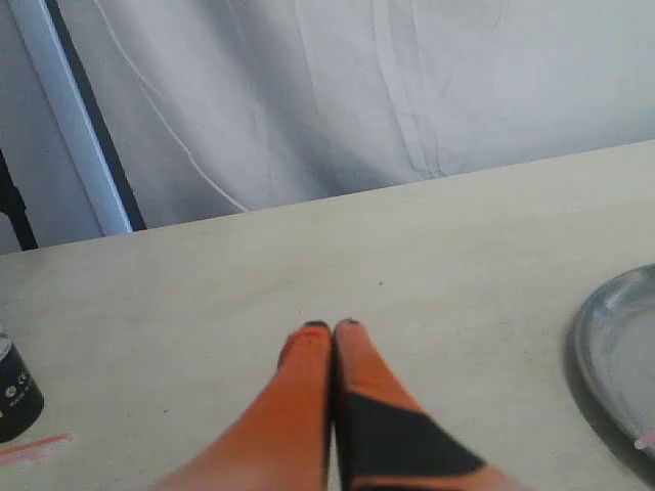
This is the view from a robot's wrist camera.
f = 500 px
<question>Do you think the point at x=180, y=149 or the point at x=193, y=437 is closer to the camera?</question>
<answer>The closer one is the point at x=193, y=437.</answer>
<question>Tell me the distance from the viewpoint to the point at x=284, y=88. Measure in centimetres.</question>
<answer>About 66.6 centimeters.</answer>
<question>closest to cam between the point at x=275, y=180 and the point at x=252, y=233?</question>
<answer>The point at x=252, y=233 sits closer.</answer>
<question>The point at x=539, y=388 — depth? Measure in centimetres.</question>
<answer>Its depth is about 35.0 centimeters.</answer>
<question>Can you tell how far the point at x=426, y=428 is from the camera? Measure in centimetres.</question>
<answer>It's roughly 7.4 centimeters from the lens.</answer>
<question>How far apart, point to point, are the point at x=193, y=437 and the point at x=426, y=428? Measure in centimetres.</question>
<answer>approx 32.5 centimeters</answer>
